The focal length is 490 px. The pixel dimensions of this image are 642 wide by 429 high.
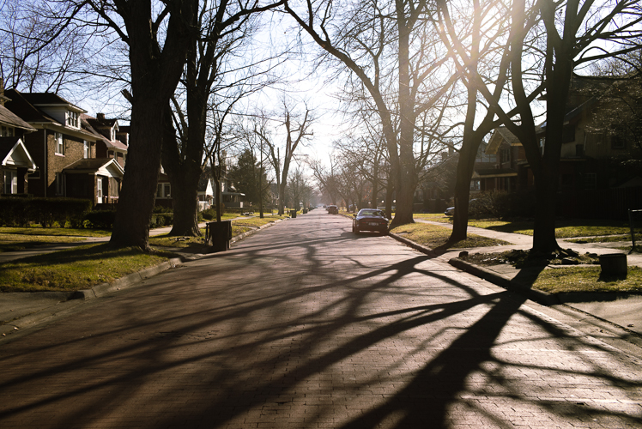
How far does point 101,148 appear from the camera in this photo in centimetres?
4641

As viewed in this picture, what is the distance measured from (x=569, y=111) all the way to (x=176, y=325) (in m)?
42.4

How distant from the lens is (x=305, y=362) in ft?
17.3

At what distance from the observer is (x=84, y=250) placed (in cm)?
1368

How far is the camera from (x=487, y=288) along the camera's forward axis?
10039 mm

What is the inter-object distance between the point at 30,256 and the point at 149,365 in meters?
9.95

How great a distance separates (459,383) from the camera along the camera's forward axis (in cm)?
464

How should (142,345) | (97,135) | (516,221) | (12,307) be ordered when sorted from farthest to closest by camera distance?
(97,135) > (516,221) > (12,307) > (142,345)

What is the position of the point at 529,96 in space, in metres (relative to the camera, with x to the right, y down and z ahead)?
(6.03, -3.42, 14.30)

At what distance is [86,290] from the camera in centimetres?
934

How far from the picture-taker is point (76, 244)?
58.0 ft

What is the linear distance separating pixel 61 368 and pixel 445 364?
4.04 m

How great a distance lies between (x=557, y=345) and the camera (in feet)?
19.4

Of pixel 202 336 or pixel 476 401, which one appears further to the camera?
pixel 202 336

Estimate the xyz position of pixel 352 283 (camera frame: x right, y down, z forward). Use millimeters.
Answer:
(668, 1474, 10531)

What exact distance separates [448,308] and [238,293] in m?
3.93

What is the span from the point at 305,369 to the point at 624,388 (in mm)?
2970

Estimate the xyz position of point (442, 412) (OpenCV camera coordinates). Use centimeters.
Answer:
(98, 159, 398)

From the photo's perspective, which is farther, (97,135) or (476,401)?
(97,135)

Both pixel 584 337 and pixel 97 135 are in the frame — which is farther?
pixel 97 135

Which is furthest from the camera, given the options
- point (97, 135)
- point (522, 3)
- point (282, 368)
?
point (97, 135)

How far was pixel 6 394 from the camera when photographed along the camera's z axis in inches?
177

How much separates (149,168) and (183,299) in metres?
6.65
